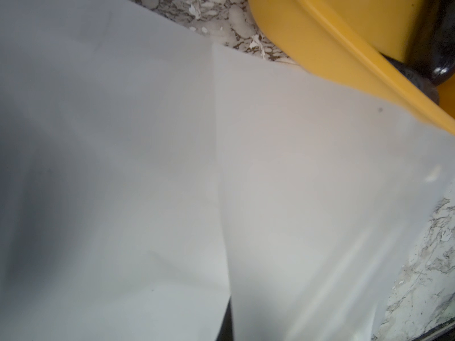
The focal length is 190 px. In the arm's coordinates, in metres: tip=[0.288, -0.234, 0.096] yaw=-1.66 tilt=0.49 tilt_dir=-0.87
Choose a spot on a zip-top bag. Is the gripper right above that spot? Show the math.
Zip-top bag: at (292, 191)
Where the gripper would land: (213, 225)
Gap right in the image: about 0.078 m
Gap up in the image: about 0.022 m
Image right, in the arm's axes = (cos(yaw), sin(yaw)) = (cos(-1.66), sin(-1.66)) = (-0.089, -0.996)
Image up, in the arm's axes = (-sin(yaw), cos(yaw)) = (0.996, -0.089)
Move = gap right * image right + gap up * image up = 0.078 * (-0.089, -0.996) + 0.022 * (0.996, -0.089) = (0.015, -0.080) m
New position = tip + move = (0.288, -0.234) + (0.015, -0.080) = (0.303, -0.314) m
Distance to move = sqrt(0.015^2 + (-0.080)^2) = 0.081 m
Lined up (within 0.02 m)? 0.081 >= 0.02, so no
